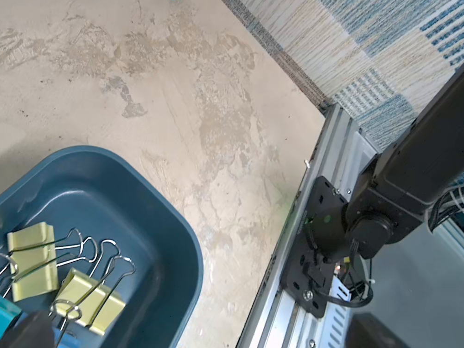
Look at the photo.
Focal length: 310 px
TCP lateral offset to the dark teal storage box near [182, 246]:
Left: 2.0 centimetres.
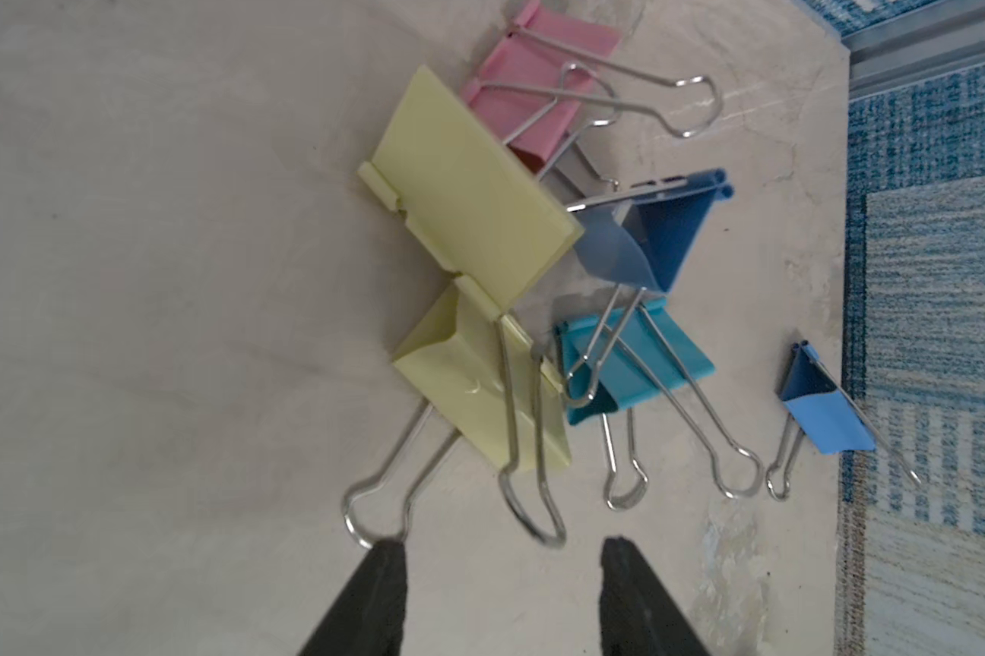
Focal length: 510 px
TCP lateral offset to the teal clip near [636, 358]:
Right: 4.2 centimetres.
